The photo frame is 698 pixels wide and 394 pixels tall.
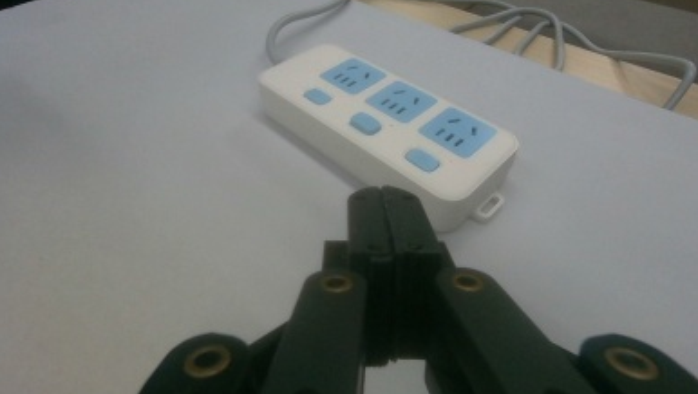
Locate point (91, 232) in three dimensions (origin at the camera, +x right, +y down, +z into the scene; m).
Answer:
(-0.144, 0.020, 0.218)

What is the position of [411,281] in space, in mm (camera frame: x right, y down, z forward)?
(13, 17, 80)

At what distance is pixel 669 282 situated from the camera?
199 millimetres

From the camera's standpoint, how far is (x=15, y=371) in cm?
16.9

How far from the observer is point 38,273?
20.0 cm

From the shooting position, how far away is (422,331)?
3.15 inches

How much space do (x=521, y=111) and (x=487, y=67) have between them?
0.199 ft

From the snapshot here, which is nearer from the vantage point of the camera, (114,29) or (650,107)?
(650,107)

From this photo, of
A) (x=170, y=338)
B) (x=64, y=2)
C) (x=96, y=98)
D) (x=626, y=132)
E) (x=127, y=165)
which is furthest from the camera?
(x=64, y=2)

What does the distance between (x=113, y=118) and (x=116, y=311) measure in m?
0.160

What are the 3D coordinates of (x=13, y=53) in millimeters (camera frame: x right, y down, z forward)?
(-298, -128, 342)

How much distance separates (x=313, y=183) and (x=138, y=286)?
0.360 ft

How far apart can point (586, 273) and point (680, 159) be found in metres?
0.128

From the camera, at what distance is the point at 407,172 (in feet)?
0.679

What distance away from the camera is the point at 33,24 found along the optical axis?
37.7 cm

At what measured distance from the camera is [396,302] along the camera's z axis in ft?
0.263

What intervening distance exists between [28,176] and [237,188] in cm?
13.6

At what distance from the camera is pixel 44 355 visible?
0.174 meters

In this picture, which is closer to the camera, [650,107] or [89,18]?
[650,107]

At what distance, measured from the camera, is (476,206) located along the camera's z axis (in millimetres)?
218

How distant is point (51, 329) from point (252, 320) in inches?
3.68

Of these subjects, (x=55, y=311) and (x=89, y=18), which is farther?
(x=89, y=18)

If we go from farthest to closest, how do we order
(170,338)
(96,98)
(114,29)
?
(114,29)
(96,98)
(170,338)
